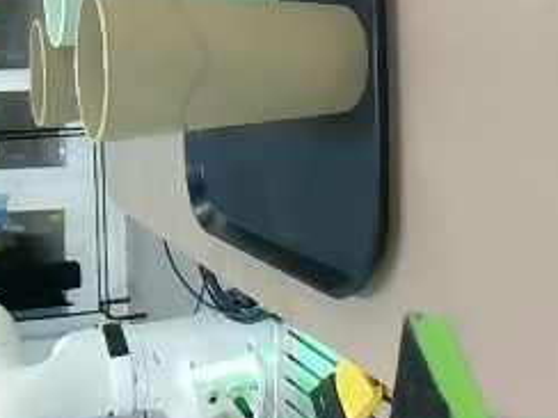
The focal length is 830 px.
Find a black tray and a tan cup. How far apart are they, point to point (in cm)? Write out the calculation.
Black tray: at (293, 190), depth ≈ 56.5 cm
Tan cup: at (170, 62), depth ≈ 42.6 cm
Offset across the image ≈ 11.7 cm
Depth offset = 56.5 - 42.6 = 13.9 cm
Total distance = √(offset across the image² + depth offset²) = √(11.7² + 13.9²) = 18.2 cm
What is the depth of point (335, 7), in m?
0.484
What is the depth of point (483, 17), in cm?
37.0
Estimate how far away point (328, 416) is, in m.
0.807
